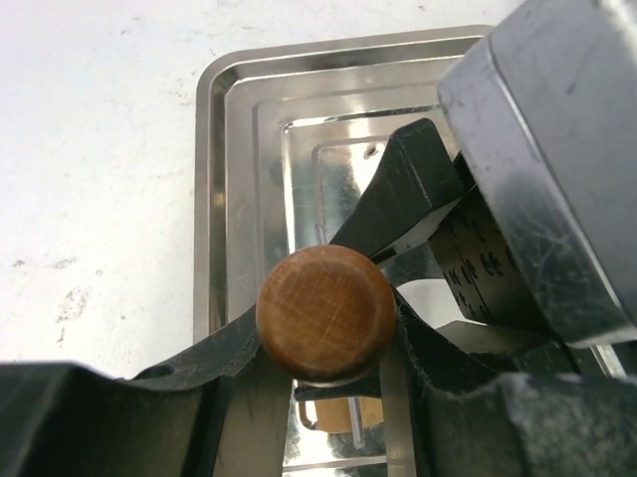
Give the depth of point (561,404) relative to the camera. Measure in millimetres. The camera depth at point (561,404) is 30 millimeters.
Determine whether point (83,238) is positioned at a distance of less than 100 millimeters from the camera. nope
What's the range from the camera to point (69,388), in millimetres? Point (69,388) is at a depth of 34 millimeters.
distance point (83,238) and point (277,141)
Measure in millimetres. The distance separating point (83,238) and point (277,141) is roughly 158 millimeters.
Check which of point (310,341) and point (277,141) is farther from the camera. In terms of distance to the camera, between point (310,341) and point (277,141) the larger belongs to point (277,141).
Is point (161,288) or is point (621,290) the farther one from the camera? Of point (161,288) and point (621,290), the one sitting further away is point (161,288).
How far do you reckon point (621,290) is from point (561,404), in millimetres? The 3D distance between point (621,290) and point (561,404) comes to 39 millimeters.
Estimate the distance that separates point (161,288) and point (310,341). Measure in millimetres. From point (161,288) to point (310,341) it is 249 millimeters.
